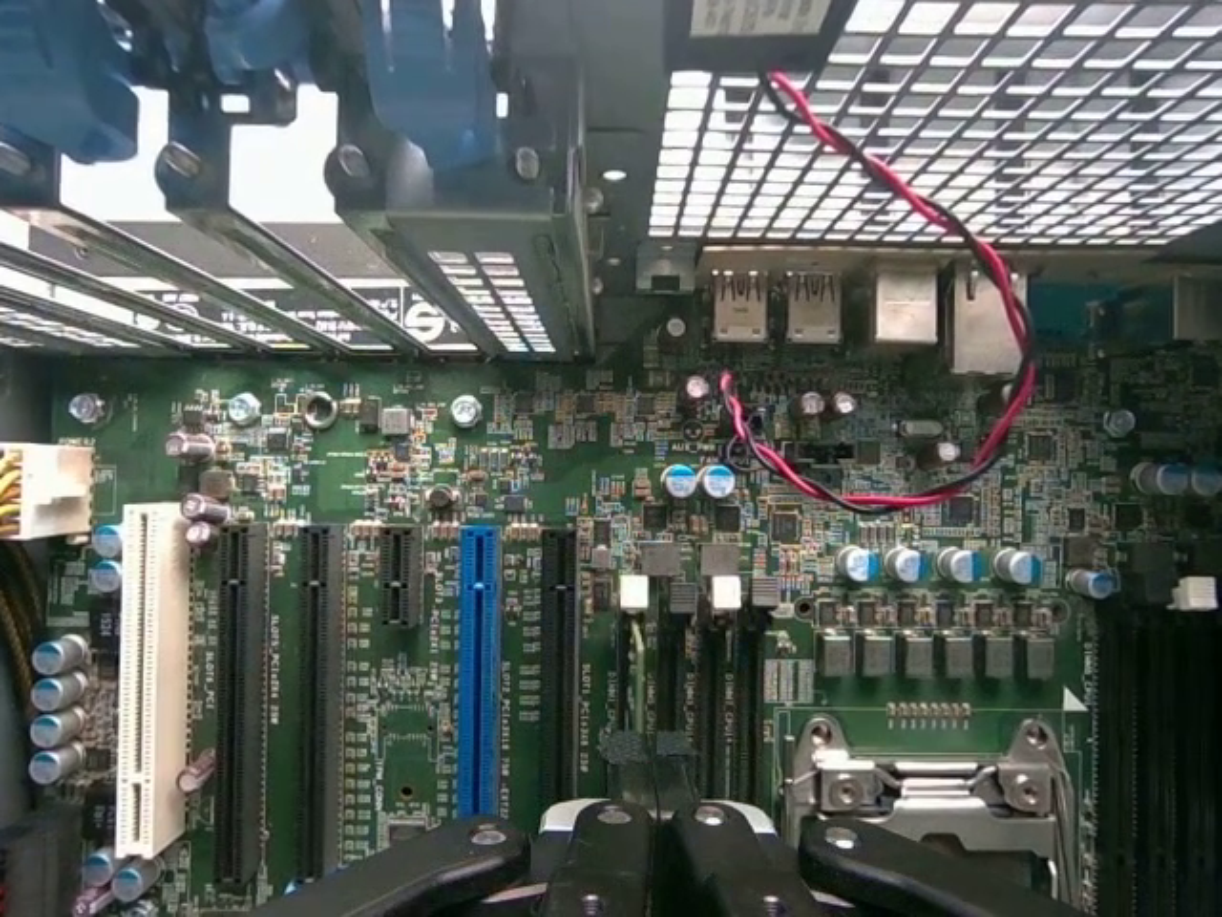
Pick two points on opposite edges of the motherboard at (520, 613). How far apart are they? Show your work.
Actual span ≈ 27.5 cm
Edge pixels: (51, 617), (1095, 610)
Span in pixels = sqrt((1095 - 51)^2 + (617 - 610)^2) = 1044 px
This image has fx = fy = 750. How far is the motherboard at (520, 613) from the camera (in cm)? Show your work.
Depth = focal length * actual span / span in pixels = 750 * 27.5 / 1044 = 19.8 cm
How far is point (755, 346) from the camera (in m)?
0.194
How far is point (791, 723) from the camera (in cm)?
19.5
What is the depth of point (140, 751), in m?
0.184
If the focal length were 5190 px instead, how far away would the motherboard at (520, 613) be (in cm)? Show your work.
Depth = focal length * actual span / span in pixels = 5190 * 27.5 / 1044 = 136.7 cm
